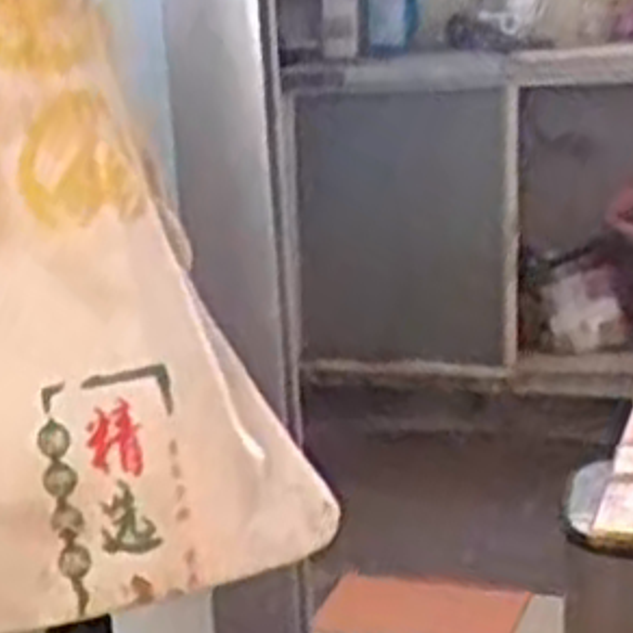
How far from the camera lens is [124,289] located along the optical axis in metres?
0.564

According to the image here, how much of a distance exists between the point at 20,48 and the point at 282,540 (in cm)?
22.2

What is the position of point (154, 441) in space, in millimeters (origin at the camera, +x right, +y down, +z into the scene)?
(-63, 48, 569)

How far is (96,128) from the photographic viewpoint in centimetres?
55.4

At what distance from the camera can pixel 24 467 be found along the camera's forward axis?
555 millimetres

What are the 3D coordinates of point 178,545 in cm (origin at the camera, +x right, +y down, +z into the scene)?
(-5.4, 8.9, 57.2)

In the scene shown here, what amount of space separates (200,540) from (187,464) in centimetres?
3.0

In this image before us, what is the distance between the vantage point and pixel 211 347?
0.608 m

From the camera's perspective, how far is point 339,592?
218.6cm

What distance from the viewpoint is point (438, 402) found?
116.82 inches

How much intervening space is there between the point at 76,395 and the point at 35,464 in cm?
3.1

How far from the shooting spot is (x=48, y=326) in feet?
1.817

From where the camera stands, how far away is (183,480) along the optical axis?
57.5cm

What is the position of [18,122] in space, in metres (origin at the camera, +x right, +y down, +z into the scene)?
(-0.108, -0.070, 0.537)

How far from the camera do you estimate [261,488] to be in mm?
610
